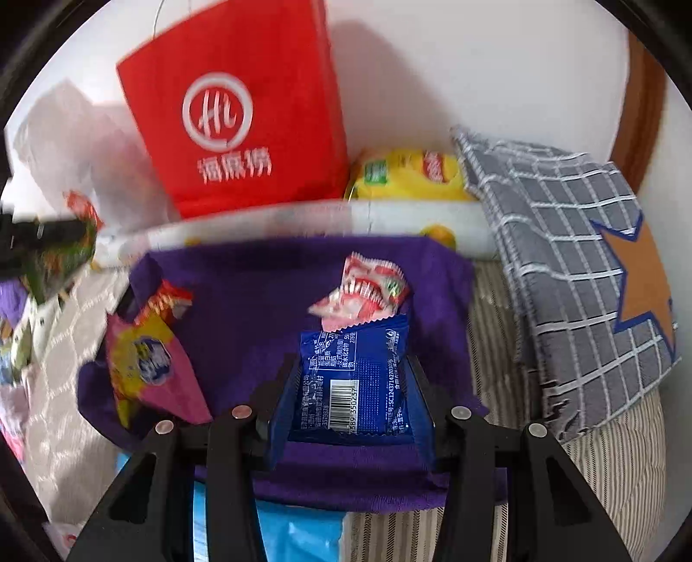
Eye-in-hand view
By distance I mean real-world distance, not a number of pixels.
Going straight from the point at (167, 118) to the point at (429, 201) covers 29 centimetres.
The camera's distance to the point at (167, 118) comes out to 18 centimetres.
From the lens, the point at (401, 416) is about 10 centimetres away.
